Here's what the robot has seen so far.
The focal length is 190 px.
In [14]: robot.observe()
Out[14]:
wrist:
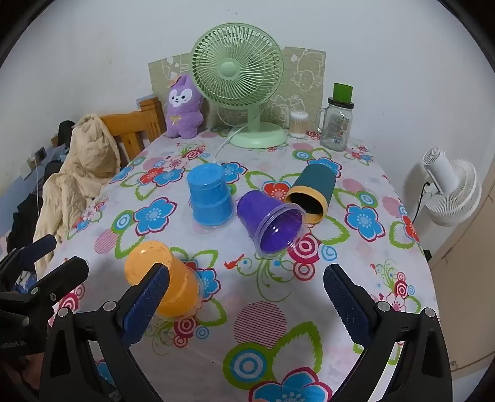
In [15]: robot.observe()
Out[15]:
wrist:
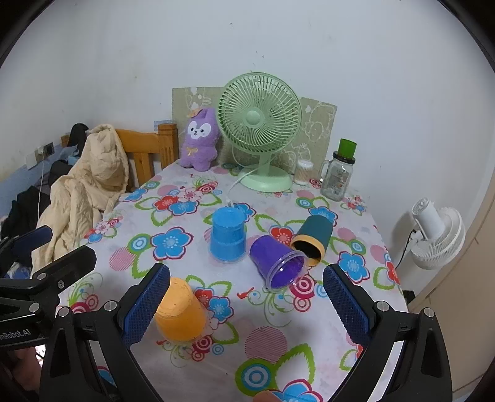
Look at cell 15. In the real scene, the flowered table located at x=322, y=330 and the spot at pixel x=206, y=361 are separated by 17.1 cm, point to point.
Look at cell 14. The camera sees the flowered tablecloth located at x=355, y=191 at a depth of 34.1 cm.
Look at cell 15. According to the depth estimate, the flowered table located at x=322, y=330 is 23.0 cm from the camera.
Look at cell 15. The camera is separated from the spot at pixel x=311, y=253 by 35.9 cm.
